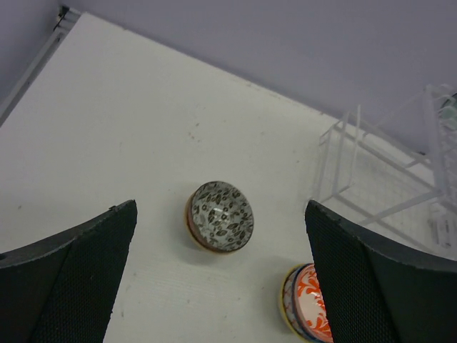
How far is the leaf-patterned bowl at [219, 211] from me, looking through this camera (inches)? ~19.6 in
